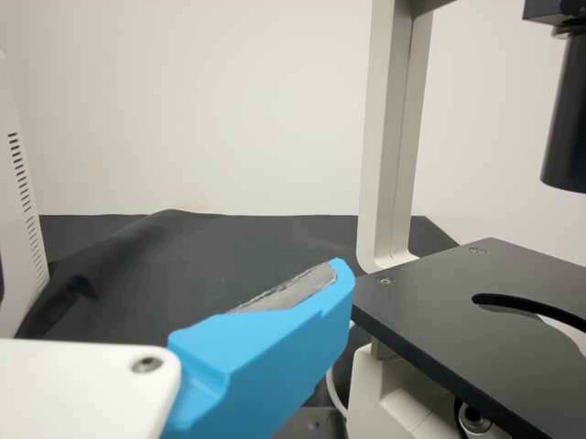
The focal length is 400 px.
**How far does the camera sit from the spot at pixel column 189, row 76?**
Roughly 96.1 cm from the viewpoint.

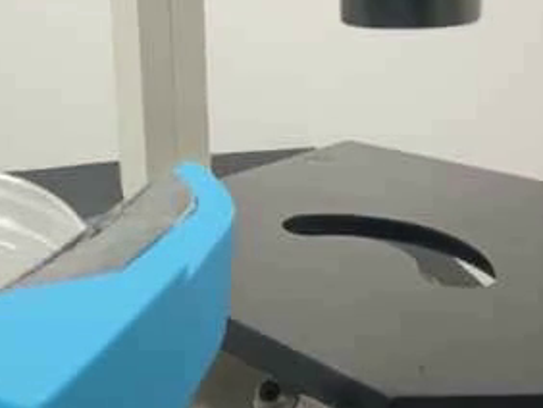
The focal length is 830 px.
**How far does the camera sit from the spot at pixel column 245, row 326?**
Roughly 26.5 cm from the viewpoint.

